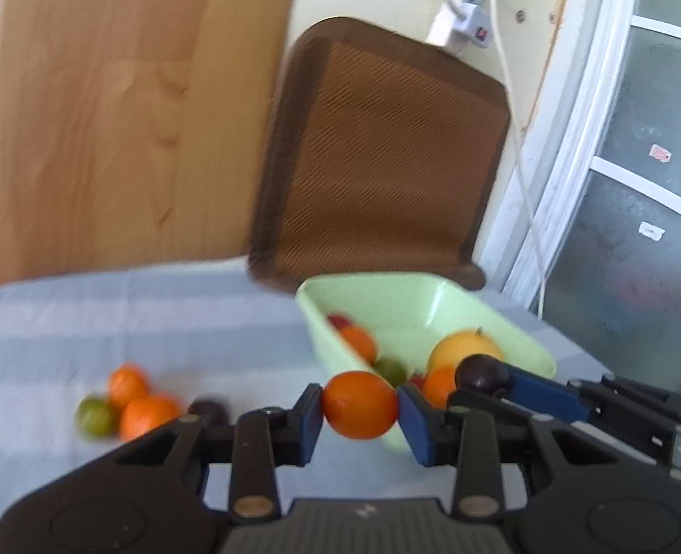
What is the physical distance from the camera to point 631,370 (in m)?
0.450

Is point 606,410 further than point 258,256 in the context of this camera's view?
No

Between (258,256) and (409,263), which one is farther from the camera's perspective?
(409,263)

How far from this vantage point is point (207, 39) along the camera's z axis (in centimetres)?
30.2

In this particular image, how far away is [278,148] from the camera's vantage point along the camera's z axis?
0.386 meters

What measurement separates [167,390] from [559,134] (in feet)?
2.181

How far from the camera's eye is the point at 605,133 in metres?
0.467

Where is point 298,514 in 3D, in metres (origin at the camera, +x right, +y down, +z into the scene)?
(-0.008, 0.040, 0.055)

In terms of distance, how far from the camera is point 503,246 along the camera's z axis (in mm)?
635

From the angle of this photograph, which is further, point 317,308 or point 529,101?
point 529,101

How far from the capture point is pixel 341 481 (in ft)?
0.650

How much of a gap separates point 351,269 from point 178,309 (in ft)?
0.765

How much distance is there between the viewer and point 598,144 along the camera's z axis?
47.8cm

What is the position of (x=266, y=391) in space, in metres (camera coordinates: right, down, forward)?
(-0.053, 0.079, 0.256)

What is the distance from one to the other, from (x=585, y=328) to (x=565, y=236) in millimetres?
155

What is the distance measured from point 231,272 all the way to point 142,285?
0.108 m

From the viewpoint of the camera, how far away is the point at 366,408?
5.17 inches

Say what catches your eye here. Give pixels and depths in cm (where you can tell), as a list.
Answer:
- dark plum (210, 408): 20.2 cm
- white cable (523, 182)
- green bowl (463, 312): 35.3 cm
- green fruit (96, 415): 16.9 cm
